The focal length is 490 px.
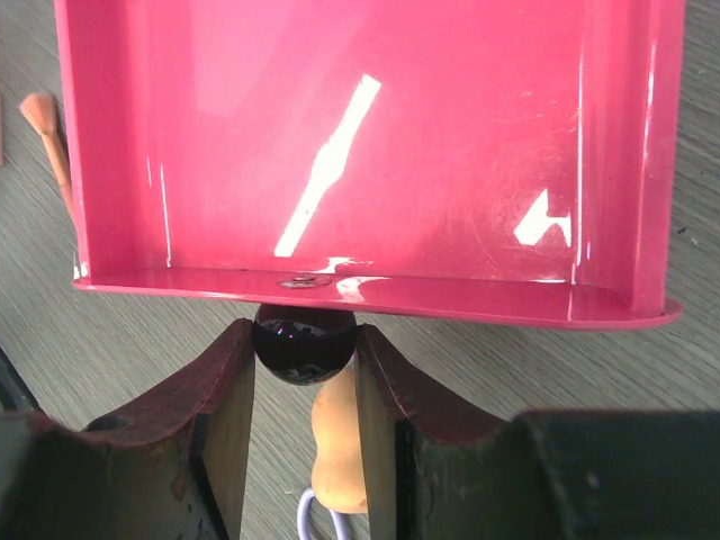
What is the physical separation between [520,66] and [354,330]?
0.099 metres

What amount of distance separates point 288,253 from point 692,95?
0.478ft

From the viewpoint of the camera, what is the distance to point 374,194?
0.177 m

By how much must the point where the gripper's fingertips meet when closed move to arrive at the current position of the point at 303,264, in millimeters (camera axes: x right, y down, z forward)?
(-5, -22, 37)

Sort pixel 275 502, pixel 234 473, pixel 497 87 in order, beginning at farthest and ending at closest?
pixel 275 502
pixel 497 87
pixel 234 473

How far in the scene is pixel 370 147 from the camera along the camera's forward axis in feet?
0.576

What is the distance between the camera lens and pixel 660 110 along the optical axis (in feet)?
0.418

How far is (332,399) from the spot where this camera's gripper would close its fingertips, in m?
0.056

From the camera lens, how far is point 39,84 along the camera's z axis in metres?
0.307

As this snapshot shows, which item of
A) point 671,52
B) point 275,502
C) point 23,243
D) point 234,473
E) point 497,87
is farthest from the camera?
point 23,243

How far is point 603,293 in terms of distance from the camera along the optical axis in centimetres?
15.3

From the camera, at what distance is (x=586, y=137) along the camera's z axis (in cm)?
15.8

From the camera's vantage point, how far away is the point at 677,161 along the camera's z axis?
0.170 meters

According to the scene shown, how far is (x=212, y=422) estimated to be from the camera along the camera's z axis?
0.258 ft

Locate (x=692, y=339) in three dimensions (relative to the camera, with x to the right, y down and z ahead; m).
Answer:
(0.109, 0.023, 0.170)

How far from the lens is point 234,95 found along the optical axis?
0.182 m

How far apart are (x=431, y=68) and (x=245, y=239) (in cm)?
9.1

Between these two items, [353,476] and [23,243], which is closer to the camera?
[353,476]

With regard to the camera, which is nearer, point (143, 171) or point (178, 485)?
point (178, 485)

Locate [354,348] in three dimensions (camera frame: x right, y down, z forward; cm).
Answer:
(-0.2, 2.2, 13.9)

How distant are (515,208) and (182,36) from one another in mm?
138

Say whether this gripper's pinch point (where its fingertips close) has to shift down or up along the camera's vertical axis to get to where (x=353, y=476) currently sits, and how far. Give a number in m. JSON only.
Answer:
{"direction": "down", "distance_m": 0.058}

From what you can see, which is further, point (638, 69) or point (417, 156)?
point (417, 156)

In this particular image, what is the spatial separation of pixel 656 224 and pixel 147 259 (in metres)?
0.168

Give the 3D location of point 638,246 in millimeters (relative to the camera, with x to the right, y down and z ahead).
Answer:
(74, -6, 137)

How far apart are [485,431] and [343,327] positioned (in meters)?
0.068

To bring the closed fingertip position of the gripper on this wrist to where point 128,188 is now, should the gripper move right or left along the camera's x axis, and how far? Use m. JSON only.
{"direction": "left", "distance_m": 0.069}
